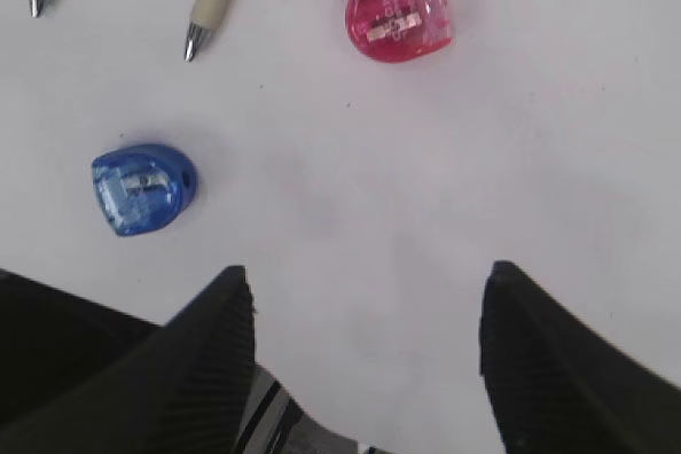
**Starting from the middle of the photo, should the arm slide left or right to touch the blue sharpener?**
left

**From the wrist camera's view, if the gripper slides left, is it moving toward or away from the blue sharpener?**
toward

